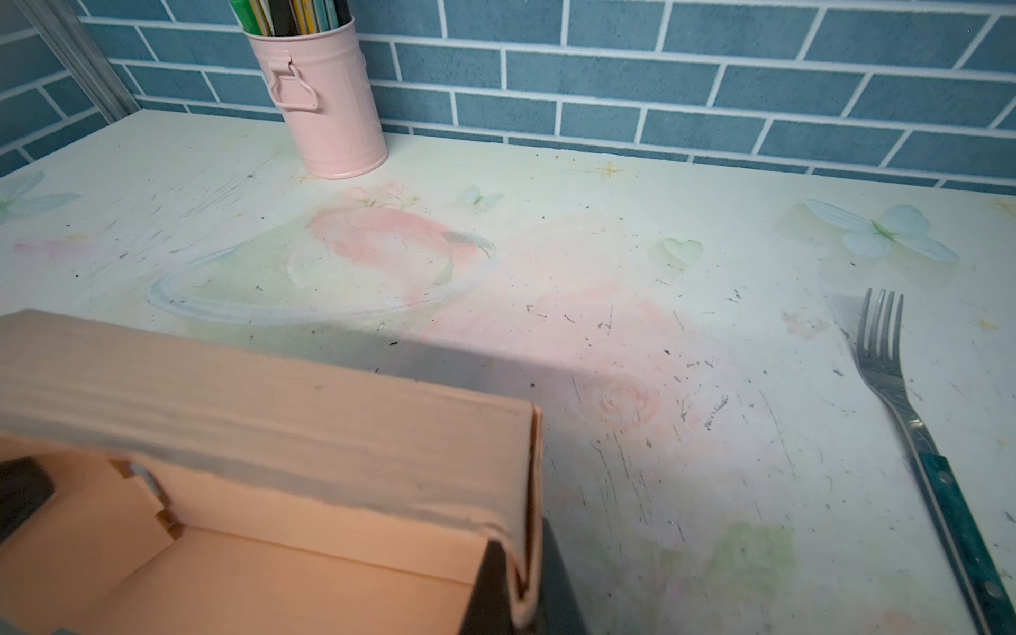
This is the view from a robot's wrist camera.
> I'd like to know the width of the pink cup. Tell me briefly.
Somewhere near 86 mm.
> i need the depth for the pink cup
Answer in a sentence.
I'd estimate 320 mm.
